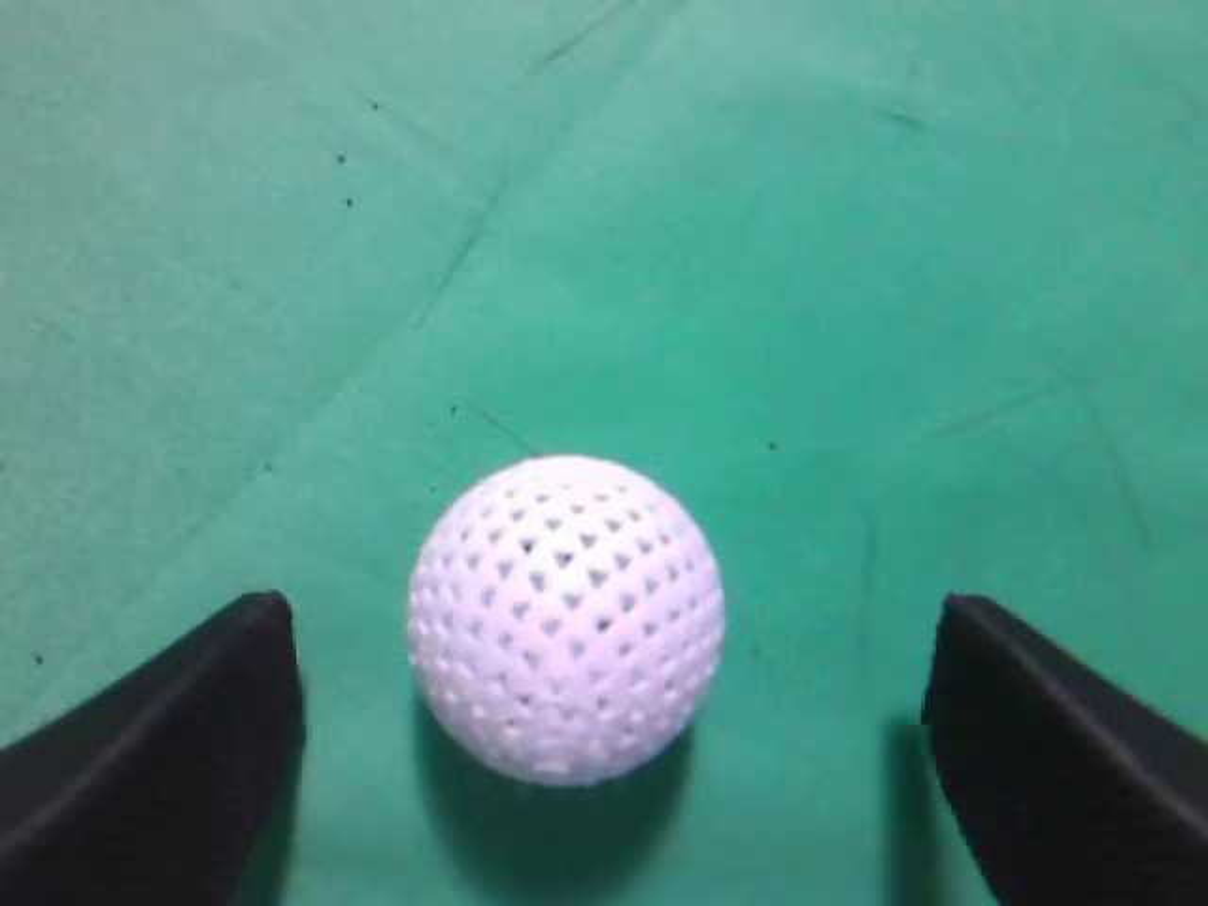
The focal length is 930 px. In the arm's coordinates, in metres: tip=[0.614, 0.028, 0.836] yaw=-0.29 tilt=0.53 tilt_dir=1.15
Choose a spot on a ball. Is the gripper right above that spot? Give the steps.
Ball: pixel (569, 616)
Going straight down, the gripper lands at: (621, 667)
Error right in the picture ≈ -0.009 m
Error up in the picture ≈ 0.008 m
Picture right, in the arm's axes = (cos(yaw), sin(yaw)) = (cos(-0.29), sin(-0.29)) = (0.958, -0.286)
Picture up, in the arm's axes = (-sin(yaw), cos(yaw)) = (0.286, 0.958)
Move = error right × picture right + error up × picture up = -0.009 × (0.958, -0.286) + 0.008 × (0.286, 0.958) = (-0.006, 0.010) m
Target = tip + move = (0.614, 0.028) + (-0.006, 0.010) = (0.608, 0.038) m
Length of the move = √((-0.006)² + 0.010²) = 0.012 m
Lined up (within 0.02 m)? 0.012 < 0.02, so yes
